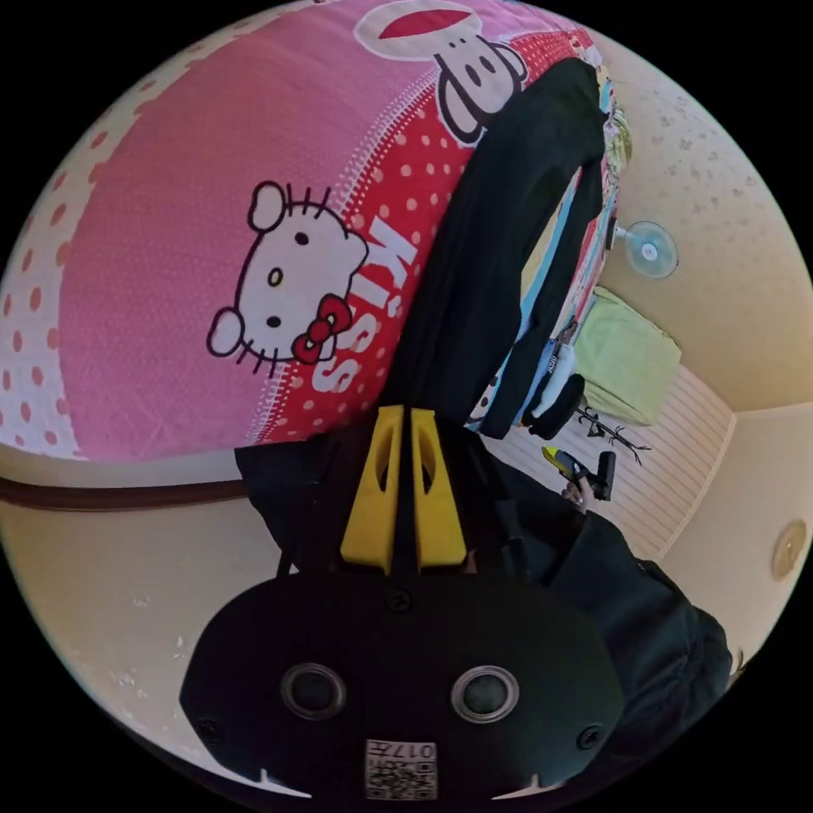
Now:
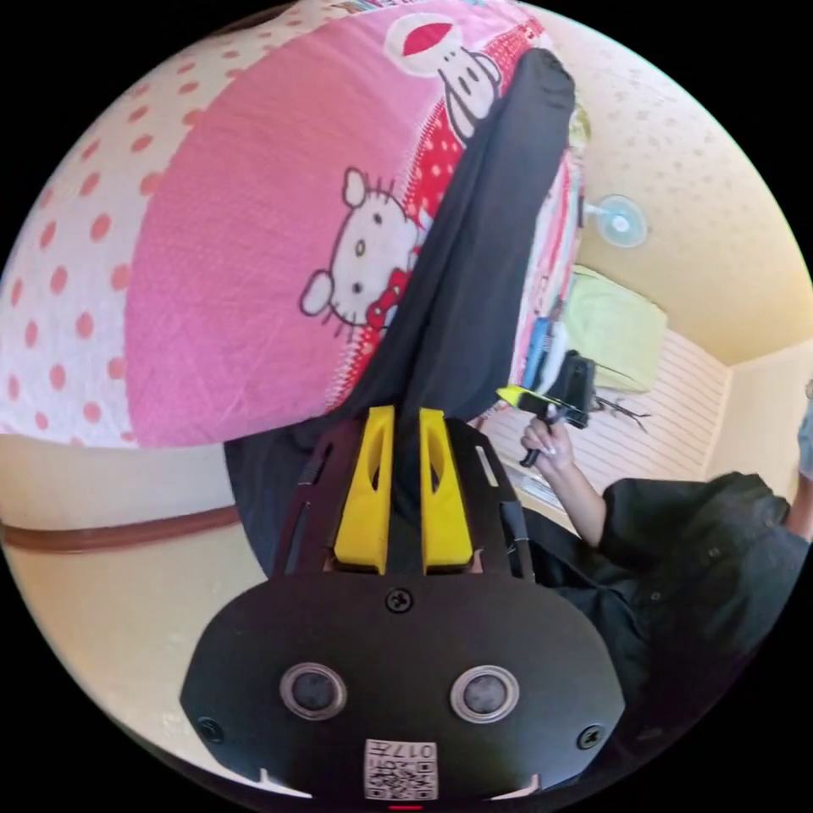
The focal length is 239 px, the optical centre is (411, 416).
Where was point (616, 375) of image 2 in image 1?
[620, 404]
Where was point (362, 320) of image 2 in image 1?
[287, 354]
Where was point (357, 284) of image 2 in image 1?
[274, 318]
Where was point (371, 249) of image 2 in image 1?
[291, 276]
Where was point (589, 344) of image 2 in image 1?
[599, 369]
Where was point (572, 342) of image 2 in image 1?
[581, 366]
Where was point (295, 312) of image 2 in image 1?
[204, 354]
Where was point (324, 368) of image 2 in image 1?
[245, 403]
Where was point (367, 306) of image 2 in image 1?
[293, 339]
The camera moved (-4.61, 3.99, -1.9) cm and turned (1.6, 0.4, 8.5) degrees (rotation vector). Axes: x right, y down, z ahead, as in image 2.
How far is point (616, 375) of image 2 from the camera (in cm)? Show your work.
In image 1: (620, 404)
Lens distortion: too large to triangulate
Estimated depth ≈ 164.0 cm
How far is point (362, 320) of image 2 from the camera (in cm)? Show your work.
In image 1: (287, 354)
Lens distortion: too large to triangulate
Estimated depth ≈ 14.2 cm
